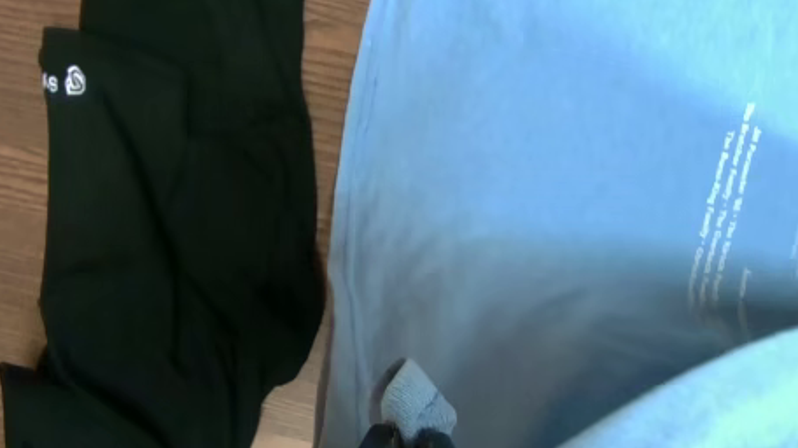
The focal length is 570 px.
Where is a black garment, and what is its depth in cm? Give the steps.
Location: (184, 298)
Endpoints: (48, 227), (323, 283)
Size in the image = sqrt((323 - 48)^2 + (283 - 227)^2) = 281 px
Physical size: about 18.1 cm
Depth = focal length * physical size / size in the image = 570 * 18.1 / 281 = 36.7 cm
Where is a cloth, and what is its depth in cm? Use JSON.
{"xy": [653, 175], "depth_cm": 37.6}
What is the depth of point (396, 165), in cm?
37.4
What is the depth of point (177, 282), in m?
0.37
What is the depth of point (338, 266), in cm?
38.3
